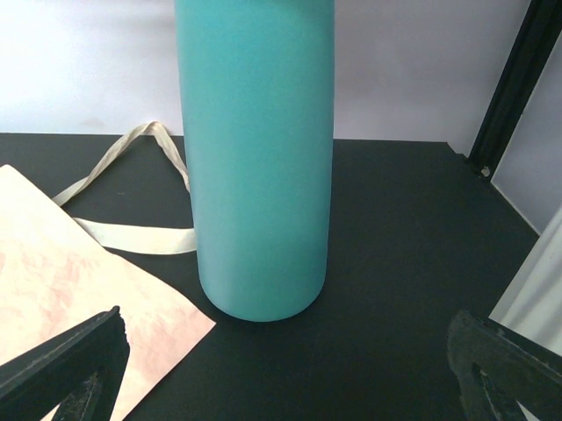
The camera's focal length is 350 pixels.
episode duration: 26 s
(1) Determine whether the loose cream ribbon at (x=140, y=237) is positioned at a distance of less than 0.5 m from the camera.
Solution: Yes.
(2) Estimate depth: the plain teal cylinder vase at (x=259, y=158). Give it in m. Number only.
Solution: 0.170
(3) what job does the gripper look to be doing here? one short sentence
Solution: It seems to be approaching an upright cylinder, maybe to grasp it, though the goal isn't certain.
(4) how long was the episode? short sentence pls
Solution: The episode lasted 26 s.
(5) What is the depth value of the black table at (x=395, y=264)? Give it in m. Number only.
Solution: 0.295
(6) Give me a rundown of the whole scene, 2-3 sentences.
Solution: A smooth teal cylinder stands upright on a black surface with pale walls behind it. To its left are a pinkish sheet and a loose cream strip, and some white material shows at the right edge. Two dark gripper fingers reach in from the bottom corners.
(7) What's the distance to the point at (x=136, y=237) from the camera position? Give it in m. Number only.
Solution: 0.306
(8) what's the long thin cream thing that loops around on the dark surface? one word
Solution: Ribbon
